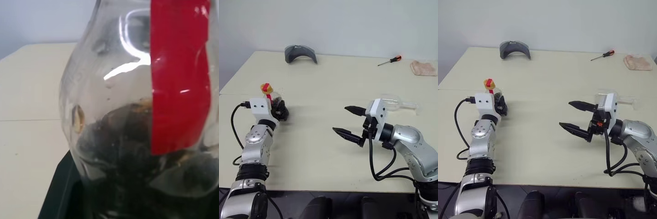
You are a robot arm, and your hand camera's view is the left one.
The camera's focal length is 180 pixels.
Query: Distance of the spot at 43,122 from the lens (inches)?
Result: About 8.5 inches from the camera.
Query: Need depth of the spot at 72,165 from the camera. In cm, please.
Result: It's roughly 6.9 centimeters from the lens.
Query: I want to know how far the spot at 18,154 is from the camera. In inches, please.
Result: Maybe 7.2 inches.
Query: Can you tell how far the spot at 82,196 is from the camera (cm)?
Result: I'd estimate 6.6 centimeters.
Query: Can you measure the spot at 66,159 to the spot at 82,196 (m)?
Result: It's about 0.015 meters.
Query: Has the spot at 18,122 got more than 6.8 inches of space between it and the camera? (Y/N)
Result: Y.
